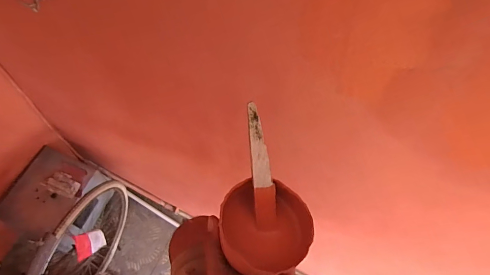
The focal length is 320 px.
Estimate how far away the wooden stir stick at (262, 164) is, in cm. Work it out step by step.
Edge pixels: (254, 103), (265, 228)
Physical size ≈ 12.2 cm
Size in pixels = √((265 − 254)² + (228 − 103)²) = 125 px
Depth = focal length × physical size ÷ size in pixels = 320 × 12.2 ÷ 125 = 31.2 cm
